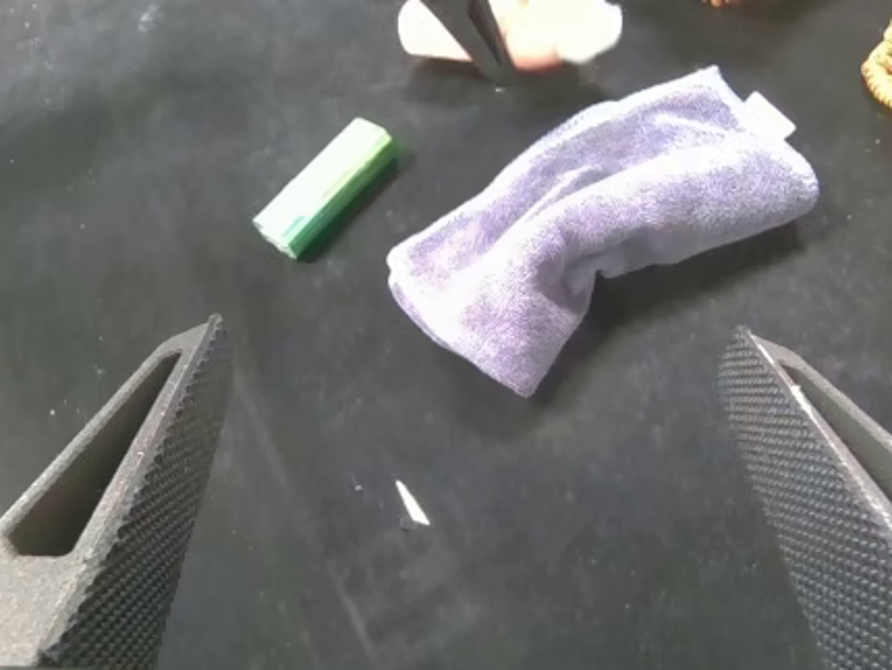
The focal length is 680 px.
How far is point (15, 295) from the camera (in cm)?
39.4
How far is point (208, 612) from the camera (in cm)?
27.9
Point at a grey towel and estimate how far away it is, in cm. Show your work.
Pixel: (662, 177)
Edges: (431, 335), (755, 121)
Size in pixels = sqrt((755 - 431)^2 + (335 - 121)^2) = 388 px
Real size: about 16.2 cm
Depth = focal length * real size / size in pixels = 680 * 16.2 / 388 = 28.4 cm
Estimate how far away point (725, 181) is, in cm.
26.5
